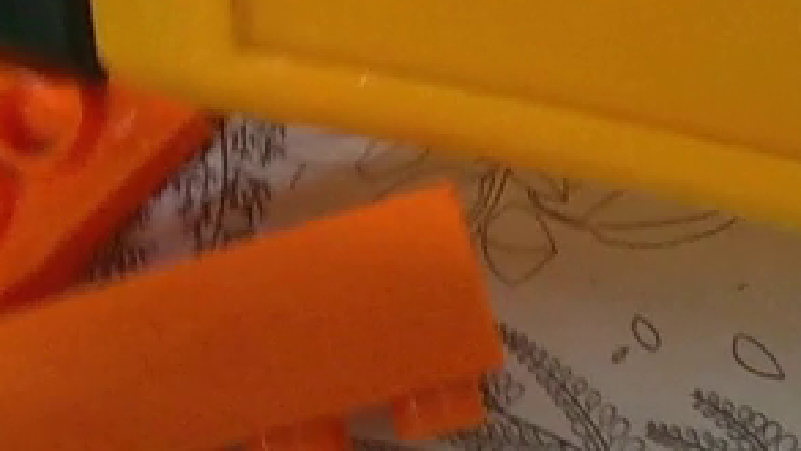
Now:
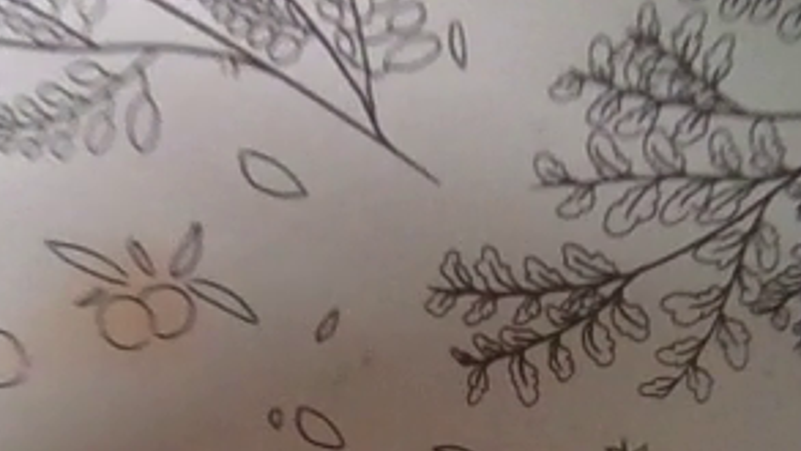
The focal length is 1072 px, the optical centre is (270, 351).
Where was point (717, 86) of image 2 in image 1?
out of view
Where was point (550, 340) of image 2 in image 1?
out of view
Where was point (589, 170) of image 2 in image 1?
out of view
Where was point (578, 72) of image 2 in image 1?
out of view
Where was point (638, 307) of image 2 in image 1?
out of view
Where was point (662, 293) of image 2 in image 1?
out of view
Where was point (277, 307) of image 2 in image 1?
out of view
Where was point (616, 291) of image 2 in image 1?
out of view
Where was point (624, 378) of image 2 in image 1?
out of view
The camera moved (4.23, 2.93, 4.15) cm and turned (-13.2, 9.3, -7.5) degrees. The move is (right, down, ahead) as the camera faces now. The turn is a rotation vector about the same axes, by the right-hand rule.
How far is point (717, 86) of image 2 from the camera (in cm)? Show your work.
In image 1: out of view, so can't triangulate
Depth by eye ≈ 9.4 cm
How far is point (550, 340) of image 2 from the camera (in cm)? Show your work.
In image 1: out of view, so can't triangulate
Depth by eye ≈ 9.8 cm
